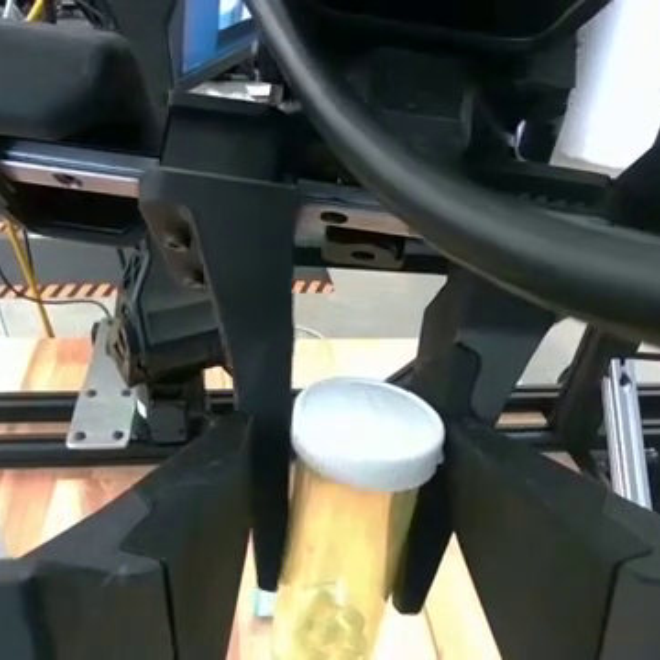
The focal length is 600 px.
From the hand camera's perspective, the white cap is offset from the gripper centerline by 0.3 inches up.
